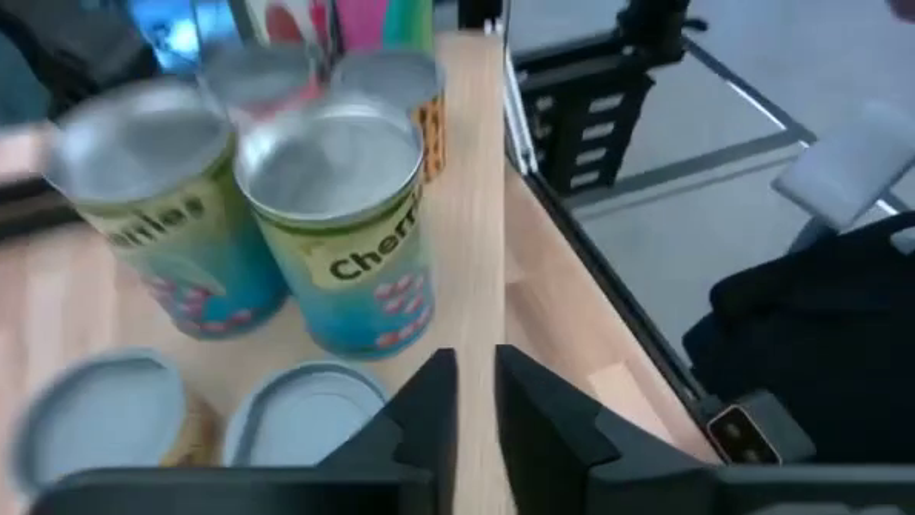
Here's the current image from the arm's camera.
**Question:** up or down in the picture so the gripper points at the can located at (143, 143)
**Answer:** Up.

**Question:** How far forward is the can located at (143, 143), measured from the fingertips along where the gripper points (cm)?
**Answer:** 9.2 cm.

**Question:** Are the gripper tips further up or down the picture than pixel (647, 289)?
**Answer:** Down.

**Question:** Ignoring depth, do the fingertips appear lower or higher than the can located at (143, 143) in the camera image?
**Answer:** Lower.

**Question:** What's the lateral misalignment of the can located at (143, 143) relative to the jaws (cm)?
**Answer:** 11.5 cm left.

